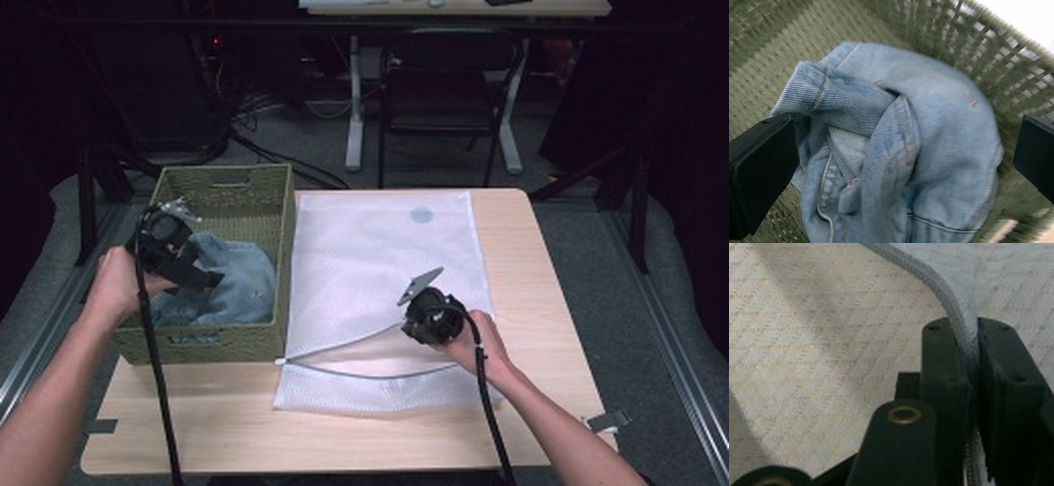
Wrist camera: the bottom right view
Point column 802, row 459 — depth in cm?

From where the picture was taken, point column 802, row 459 is about 14.2 centimeters away.

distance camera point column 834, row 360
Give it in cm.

The distance between the lens and point column 834, row 360 is 14.6 centimeters.

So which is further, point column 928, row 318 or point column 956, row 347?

Checking point column 928, row 318 against point column 956, row 347, the farther from the camera turns out to be point column 928, row 318.

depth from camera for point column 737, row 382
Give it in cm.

From where the picture was taken, point column 737, row 382 is about 14.6 centimeters away.

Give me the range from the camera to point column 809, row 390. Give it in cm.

The camera's distance to point column 809, row 390 comes out to 14.5 centimeters.

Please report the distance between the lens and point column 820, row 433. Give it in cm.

The z-distance from the camera to point column 820, row 433 is 14.3 centimeters.

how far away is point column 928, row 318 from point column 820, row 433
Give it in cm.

The actual distance between point column 820, row 433 and point column 928, row 318 is close to 5.4 centimeters.

